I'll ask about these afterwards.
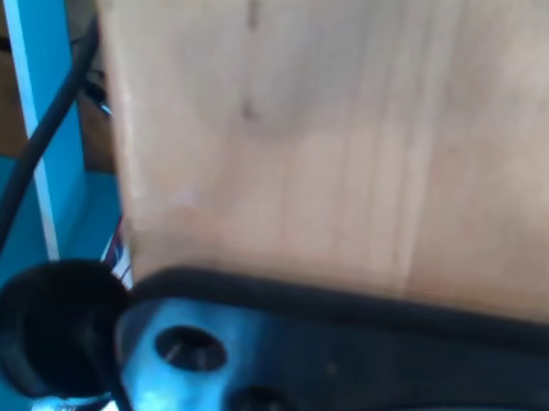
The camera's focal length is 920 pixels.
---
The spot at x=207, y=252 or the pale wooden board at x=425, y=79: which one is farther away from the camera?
The spot at x=207, y=252.
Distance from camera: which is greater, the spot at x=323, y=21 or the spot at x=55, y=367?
The spot at x=55, y=367.
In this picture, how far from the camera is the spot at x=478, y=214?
5.1 inches.
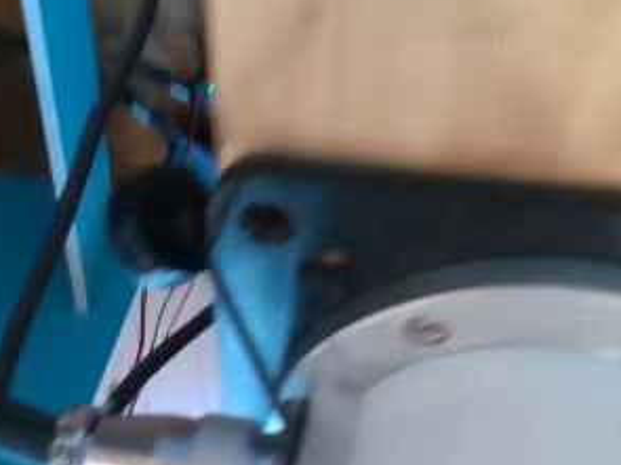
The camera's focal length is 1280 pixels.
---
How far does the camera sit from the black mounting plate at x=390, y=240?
10.3 inches.
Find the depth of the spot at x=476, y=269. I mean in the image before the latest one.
5.3 inches.
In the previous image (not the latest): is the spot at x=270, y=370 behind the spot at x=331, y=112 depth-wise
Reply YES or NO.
YES.
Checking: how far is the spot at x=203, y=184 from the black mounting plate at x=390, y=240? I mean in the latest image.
1.8 inches.
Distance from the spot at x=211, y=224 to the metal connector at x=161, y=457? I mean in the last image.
2.0 inches.
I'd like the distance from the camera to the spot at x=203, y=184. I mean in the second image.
11.1 inches.
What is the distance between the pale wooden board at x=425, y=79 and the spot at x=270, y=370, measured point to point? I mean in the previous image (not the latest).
2.4 inches.
